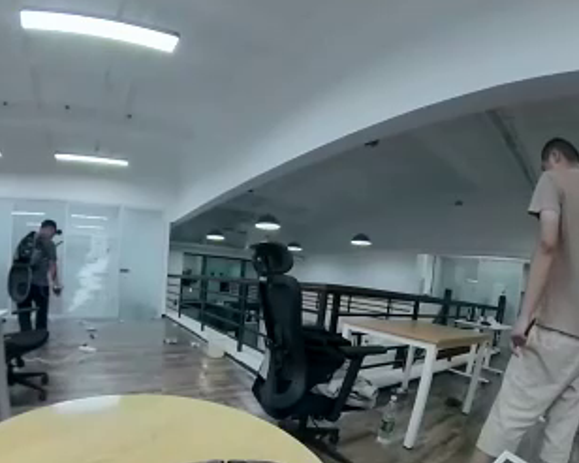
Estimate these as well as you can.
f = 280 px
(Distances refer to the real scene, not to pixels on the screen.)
1. Find the distance between pixel x=0, y=174 and pixel x=459, y=130.
26.2ft
2. For my depth test, please say which of pixel x=333, y=335 and pixel x=275, y=356 is the farther object.
Pixel x=333, y=335
3. Tell me: pixel x=282, y=115 or pixel x=455, y=111, which is nearer the camera?
Pixel x=455, y=111
4. What distance is pixel x=70, y=256 from the camera at?
15.1ft
5. I want to know how far pixel x=459, y=130 is from the camera.
14.5ft
6. Less than 8ft between the lens and pixel x=0, y=174? Answer yes or no.
No
